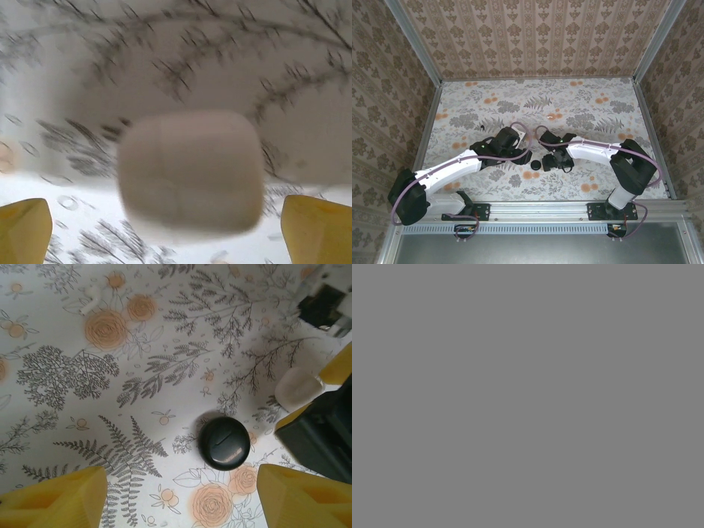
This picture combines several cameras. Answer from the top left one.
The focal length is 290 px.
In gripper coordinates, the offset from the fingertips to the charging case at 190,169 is 0.7 cm to the right, 1.9 cm up and 0.3 cm back.
